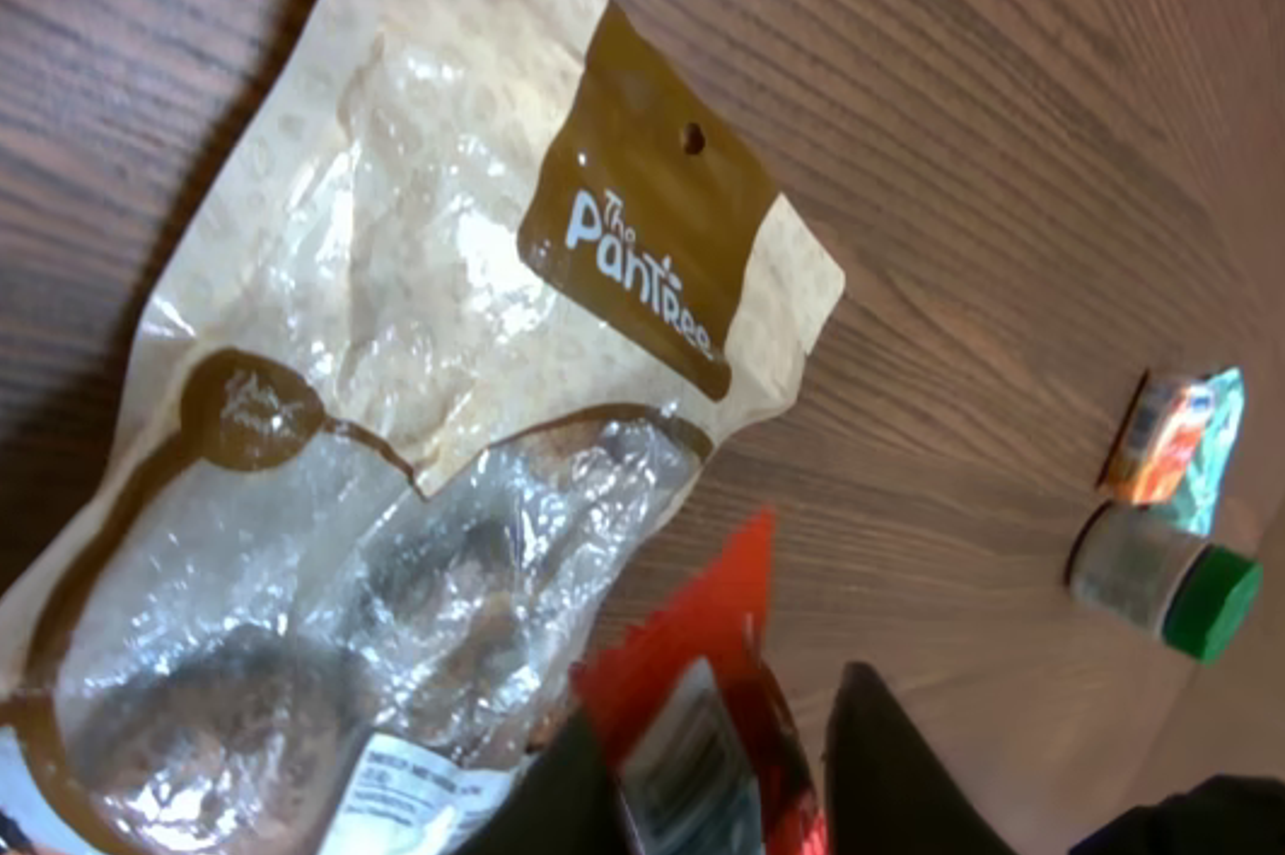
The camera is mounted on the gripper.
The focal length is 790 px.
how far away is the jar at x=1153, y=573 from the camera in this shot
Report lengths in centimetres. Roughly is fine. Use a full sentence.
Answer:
The camera sees the jar at x=1153, y=573 at a depth of 44 centimetres.
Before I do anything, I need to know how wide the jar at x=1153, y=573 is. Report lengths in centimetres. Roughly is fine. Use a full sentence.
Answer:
Side to side, the width of the jar at x=1153, y=573 is about 6 centimetres.
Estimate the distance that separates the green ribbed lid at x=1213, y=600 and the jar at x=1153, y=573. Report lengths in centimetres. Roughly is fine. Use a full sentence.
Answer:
The estimated distance from the jar at x=1153, y=573 to the green ribbed lid at x=1213, y=600 is 3 centimetres.
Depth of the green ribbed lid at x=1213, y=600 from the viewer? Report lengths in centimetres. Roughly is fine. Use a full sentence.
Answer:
The camera is separated from the green ribbed lid at x=1213, y=600 by 42 centimetres.
